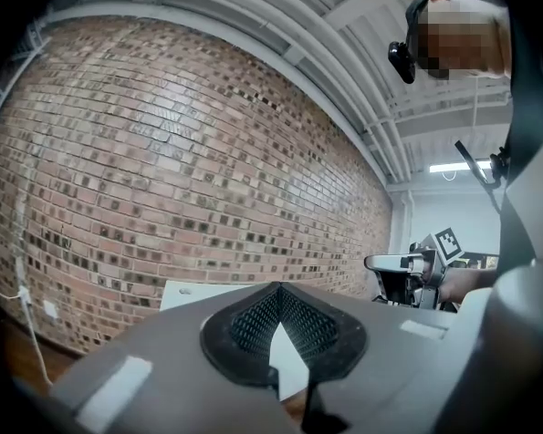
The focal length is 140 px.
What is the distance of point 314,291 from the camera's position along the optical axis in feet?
0.305

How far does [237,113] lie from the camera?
2.298 ft

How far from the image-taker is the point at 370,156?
1.785 meters

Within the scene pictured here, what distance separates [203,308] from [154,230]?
2.170ft

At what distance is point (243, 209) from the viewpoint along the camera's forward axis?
74.9cm

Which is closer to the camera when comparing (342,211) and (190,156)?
(190,156)

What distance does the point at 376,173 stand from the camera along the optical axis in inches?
76.07

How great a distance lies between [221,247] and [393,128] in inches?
84.00

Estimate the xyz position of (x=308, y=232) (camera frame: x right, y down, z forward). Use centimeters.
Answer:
(28.0, 11.6, 102.8)

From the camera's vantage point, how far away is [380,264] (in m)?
0.195

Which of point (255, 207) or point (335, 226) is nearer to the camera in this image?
point (255, 207)

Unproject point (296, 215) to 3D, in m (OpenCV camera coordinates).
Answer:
(0.173, -0.010, 0.958)

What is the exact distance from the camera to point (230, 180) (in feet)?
2.310

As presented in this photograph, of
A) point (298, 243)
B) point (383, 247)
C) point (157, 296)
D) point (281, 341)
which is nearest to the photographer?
point (281, 341)

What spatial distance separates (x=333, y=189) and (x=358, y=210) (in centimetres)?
59.6

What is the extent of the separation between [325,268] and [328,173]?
0.872 meters

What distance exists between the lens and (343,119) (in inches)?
53.19

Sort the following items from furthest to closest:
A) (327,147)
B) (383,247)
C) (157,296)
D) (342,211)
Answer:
(383,247) → (342,211) → (327,147) → (157,296)

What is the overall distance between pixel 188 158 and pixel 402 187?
3.416 m

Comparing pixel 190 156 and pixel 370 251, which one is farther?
pixel 370 251

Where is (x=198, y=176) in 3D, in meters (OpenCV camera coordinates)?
(-0.356, -0.198, 0.618)

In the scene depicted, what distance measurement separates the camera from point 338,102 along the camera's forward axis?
130.6cm

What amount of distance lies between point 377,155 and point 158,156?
293.6cm
